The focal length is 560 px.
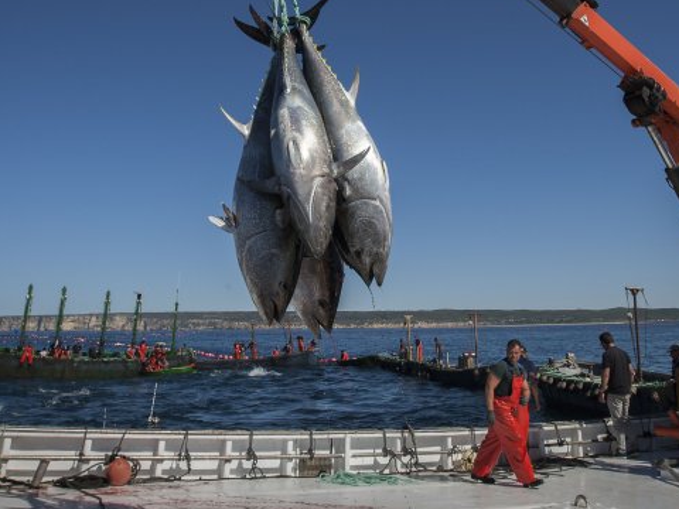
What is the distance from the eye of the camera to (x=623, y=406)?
8053mm

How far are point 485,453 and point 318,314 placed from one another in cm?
436

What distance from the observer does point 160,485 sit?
643cm

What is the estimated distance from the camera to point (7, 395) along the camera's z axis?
27279 mm

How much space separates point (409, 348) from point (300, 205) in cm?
3736

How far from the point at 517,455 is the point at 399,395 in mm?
22534

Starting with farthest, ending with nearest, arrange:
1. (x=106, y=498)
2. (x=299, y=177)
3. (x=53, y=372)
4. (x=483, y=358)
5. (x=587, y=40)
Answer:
(x=483, y=358) → (x=53, y=372) → (x=587, y=40) → (x=106, y=498) → (x=299, y=177)

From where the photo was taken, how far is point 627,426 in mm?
8439

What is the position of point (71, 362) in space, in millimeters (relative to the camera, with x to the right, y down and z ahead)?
(-16086, 6496, 33750)

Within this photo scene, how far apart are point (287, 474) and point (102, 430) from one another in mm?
2391

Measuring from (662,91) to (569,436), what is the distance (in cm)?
504

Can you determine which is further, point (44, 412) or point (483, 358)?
point (483, 358)

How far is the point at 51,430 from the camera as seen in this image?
6671 millimetres

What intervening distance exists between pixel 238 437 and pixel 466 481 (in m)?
2.89

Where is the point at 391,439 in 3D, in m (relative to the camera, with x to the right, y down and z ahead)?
(0.70, 2.49, 7.51)

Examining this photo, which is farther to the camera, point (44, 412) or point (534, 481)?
point (44, 412)

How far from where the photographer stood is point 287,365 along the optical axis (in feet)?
141

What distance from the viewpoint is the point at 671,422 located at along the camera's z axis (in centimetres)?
829

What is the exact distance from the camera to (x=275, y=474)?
22.9 ft

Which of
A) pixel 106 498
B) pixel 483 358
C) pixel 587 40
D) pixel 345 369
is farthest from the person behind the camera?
pixel 483 358

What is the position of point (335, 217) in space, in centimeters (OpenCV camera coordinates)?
(-2, -21, 316)

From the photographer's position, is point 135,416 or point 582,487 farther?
point 135,416

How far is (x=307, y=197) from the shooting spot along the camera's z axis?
289 cm
